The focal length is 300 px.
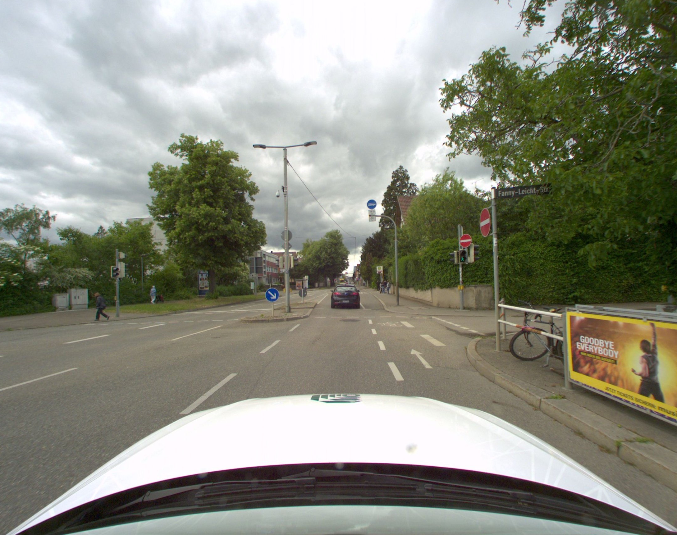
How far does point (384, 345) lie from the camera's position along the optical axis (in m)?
7.24

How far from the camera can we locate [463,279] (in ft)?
48.7

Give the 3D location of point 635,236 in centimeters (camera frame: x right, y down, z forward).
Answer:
(491, -50, 513)

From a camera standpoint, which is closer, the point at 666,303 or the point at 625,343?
the point at 625,343

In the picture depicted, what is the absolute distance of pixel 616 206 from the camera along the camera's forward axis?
456 centimetres

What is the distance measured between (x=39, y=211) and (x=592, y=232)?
2701cm

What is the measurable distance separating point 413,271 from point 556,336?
1646 centimetres

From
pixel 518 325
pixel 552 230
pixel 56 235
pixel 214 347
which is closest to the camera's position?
pixel 518 325

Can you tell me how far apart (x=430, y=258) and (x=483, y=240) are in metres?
2.58

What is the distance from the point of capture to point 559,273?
46.6ft

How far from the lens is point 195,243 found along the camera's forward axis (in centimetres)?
2428

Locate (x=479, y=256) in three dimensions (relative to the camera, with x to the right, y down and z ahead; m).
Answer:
(6.79, -0.50, 14.75)

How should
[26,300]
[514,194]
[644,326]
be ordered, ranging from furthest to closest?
[26,300]
[514,194]
[644,326]

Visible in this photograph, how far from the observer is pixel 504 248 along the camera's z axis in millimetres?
14170

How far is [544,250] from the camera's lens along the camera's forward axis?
14.2 m

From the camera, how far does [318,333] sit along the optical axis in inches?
356

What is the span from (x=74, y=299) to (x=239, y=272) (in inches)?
871

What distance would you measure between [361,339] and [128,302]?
958 inches

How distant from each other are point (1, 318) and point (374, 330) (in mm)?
21093

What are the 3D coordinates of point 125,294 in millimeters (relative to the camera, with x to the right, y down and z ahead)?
(-17705, 2254, 24579)

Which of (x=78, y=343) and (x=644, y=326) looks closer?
(x=644, y=326)

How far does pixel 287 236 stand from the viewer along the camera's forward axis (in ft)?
52.1
